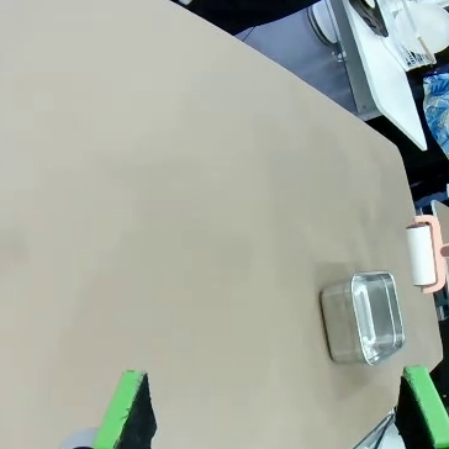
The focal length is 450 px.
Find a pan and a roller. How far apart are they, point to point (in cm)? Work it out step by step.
Pan: pixel (363, 316), depth ≈ 59.3 cm
Roller: pixel (418, 258), depth ≈ 73.8 cm
Offset in the image plane ≈ 15.0 cm
Depth offset = 73.8 − 59.3 = 14.5 cm
Total distance = √(offset in the image plane² + depth offset²) = √(15.0² + 14.5²) = 20.9 cm
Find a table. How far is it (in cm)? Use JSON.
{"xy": [123, 200], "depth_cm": 36.3}
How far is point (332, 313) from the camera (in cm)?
59.4
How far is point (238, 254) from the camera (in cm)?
48.0
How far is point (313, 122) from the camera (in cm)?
72.9
